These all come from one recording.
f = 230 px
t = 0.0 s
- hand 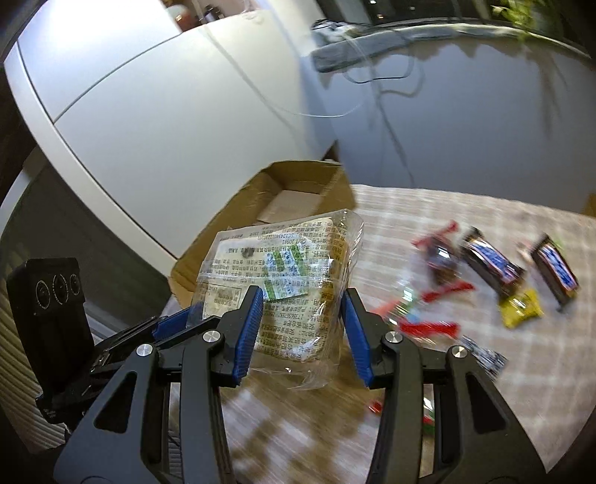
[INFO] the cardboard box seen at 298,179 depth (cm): 37
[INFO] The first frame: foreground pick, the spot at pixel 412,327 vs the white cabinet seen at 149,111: spot at pixel 412,327
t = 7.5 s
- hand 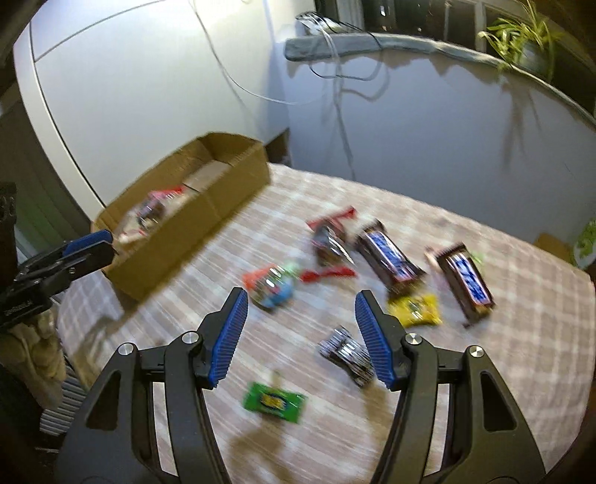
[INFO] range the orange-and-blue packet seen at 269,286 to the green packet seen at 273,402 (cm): 10
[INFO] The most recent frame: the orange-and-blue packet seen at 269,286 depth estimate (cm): 20
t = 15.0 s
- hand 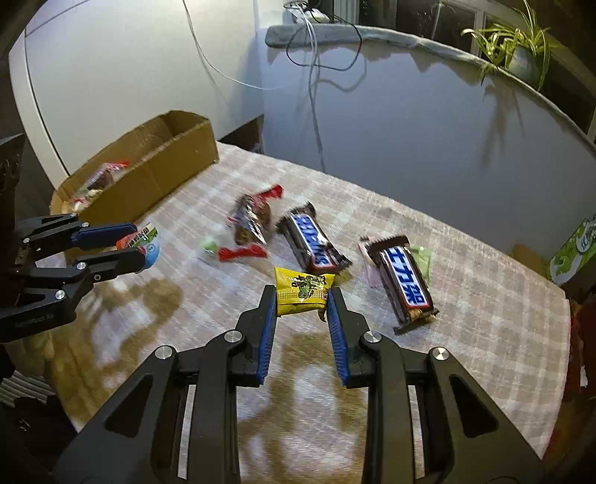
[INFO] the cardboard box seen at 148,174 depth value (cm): 22
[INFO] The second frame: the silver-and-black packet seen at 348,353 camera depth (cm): 16
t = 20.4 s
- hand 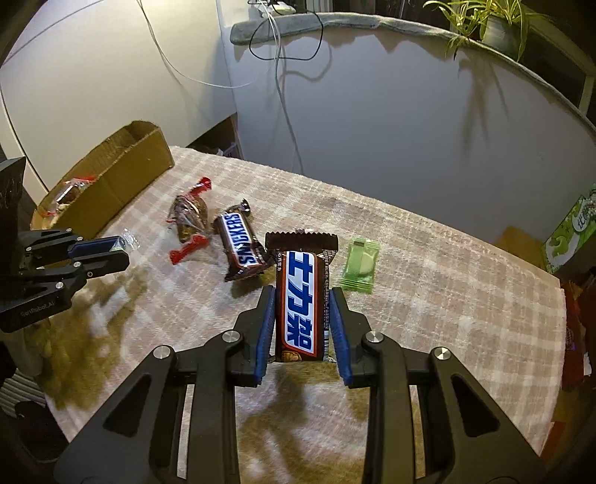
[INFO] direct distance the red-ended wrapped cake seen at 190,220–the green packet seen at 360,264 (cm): 15
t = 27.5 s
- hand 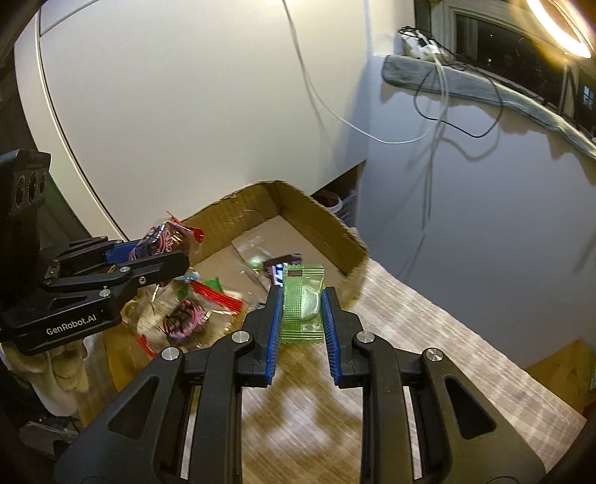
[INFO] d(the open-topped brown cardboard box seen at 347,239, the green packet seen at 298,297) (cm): 9
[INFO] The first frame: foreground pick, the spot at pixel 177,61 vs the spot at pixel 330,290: spot at pixel 330,290
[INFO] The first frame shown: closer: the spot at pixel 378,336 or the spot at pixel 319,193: spot at pixel 378,336
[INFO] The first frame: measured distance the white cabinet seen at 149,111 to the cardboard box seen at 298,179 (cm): 30
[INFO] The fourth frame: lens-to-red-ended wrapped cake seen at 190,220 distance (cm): 18
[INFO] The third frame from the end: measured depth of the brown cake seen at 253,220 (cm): 18
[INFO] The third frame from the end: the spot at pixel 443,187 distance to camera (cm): 55
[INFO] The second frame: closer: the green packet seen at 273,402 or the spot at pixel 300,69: green packet seen at 273,402
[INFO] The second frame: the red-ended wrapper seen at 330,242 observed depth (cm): 20
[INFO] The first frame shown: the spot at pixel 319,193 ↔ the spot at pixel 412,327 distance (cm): 25
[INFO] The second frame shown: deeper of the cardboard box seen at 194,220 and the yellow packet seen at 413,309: cardboard box
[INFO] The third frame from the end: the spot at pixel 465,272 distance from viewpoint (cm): 18
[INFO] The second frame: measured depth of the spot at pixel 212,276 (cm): 23
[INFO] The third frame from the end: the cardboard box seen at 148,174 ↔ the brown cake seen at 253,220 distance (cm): 15
